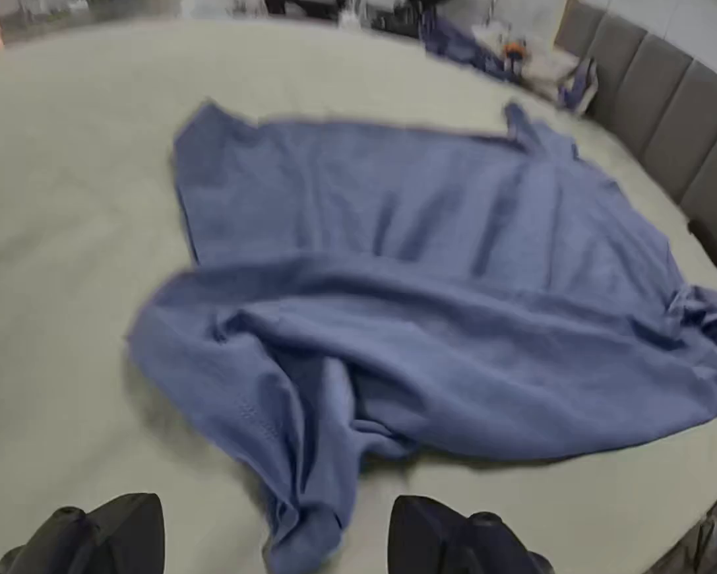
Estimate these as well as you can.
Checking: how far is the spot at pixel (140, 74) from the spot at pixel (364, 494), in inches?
21.2 inches

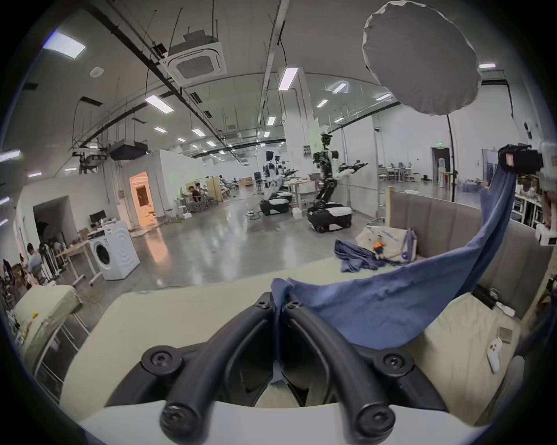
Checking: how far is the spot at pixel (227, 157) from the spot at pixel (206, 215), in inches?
129.3 inches

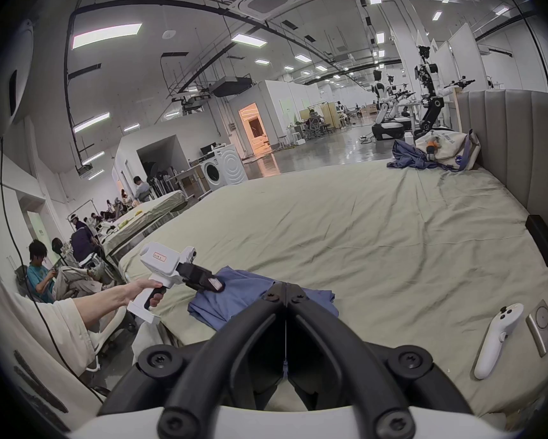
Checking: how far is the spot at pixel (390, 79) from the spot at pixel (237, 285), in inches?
212.7 inches

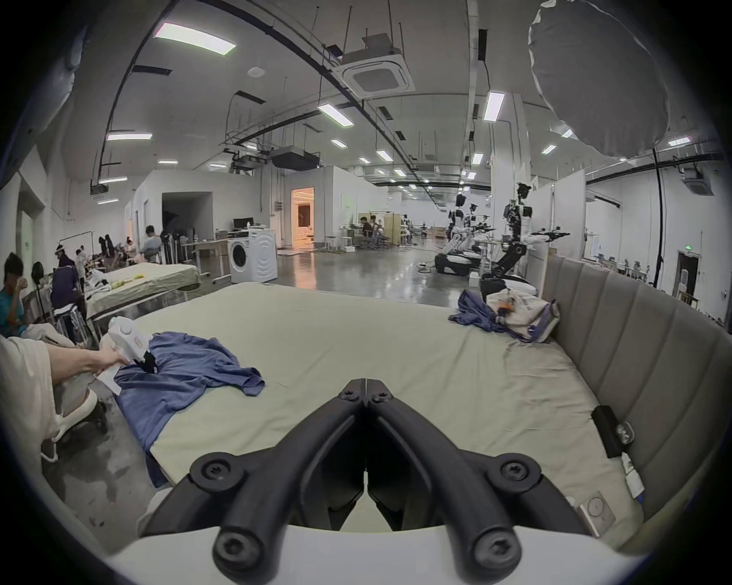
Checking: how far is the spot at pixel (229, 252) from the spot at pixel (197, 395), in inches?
125.3 inches

